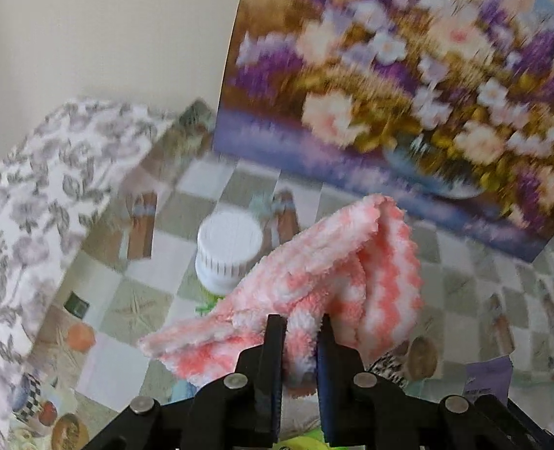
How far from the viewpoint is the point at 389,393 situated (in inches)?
2.54

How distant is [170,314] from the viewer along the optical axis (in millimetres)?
279

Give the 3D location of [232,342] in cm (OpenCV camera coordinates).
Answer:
(-1.8, 4.6, 11.2)

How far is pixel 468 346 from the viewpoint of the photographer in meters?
0.298

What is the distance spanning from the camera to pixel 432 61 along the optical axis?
28.7 centimetres

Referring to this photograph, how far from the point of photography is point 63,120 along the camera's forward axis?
441 millimetres

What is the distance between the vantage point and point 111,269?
0.942ft

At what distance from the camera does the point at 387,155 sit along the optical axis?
1.236 feet

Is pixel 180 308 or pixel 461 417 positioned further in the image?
pixel 180 308

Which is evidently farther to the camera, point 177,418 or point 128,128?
point 128,128

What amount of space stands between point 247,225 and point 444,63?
0.991ft

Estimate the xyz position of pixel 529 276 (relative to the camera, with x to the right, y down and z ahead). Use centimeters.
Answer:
(45.1, 8.3, 39.1)

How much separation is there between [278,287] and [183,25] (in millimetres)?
461

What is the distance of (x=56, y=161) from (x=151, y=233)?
0.793ft

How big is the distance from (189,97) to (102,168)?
19.2cm

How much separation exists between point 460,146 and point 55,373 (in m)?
0.541

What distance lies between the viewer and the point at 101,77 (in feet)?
1.515

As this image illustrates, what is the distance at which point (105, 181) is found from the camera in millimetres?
368

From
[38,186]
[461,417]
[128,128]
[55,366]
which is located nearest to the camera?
[461,417]

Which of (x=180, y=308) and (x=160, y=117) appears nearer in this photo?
(x=180, y=308)

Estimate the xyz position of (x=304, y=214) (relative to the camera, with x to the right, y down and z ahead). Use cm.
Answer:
(3.5, -1.4, 38.4)

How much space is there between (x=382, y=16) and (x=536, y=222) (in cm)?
40.1

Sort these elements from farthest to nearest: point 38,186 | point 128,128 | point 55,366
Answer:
point 128,128 → point 38,186 → point 55,366
